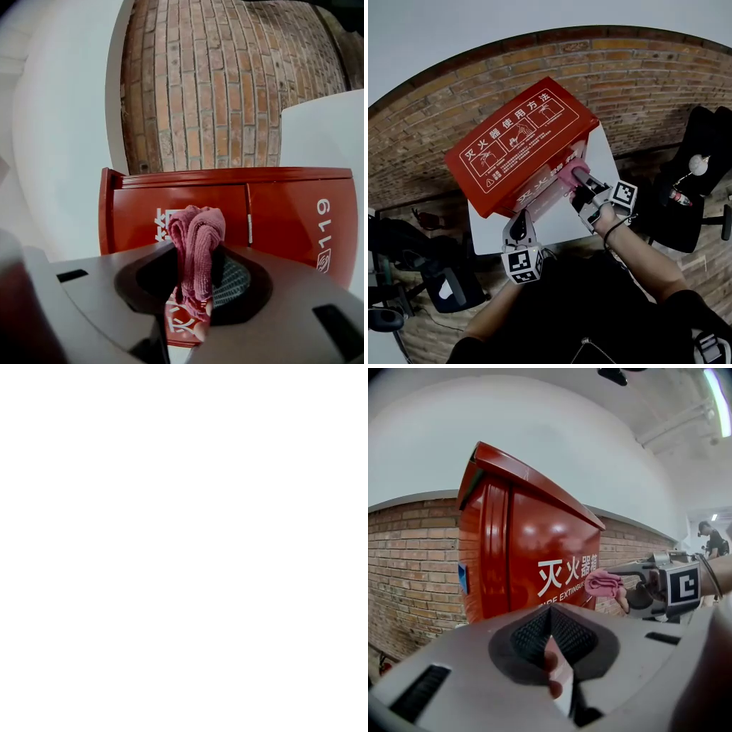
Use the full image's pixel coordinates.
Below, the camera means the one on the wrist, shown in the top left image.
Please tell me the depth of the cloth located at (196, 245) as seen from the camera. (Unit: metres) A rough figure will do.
Somewhere near 0.08 metres.
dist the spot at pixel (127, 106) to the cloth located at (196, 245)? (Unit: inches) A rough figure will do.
Roughly 23 inches.
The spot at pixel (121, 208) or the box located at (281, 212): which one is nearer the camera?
That's the box located at (281, 212).
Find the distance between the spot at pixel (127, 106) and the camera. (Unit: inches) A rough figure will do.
17 inches.
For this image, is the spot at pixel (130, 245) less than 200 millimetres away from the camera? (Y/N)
Y
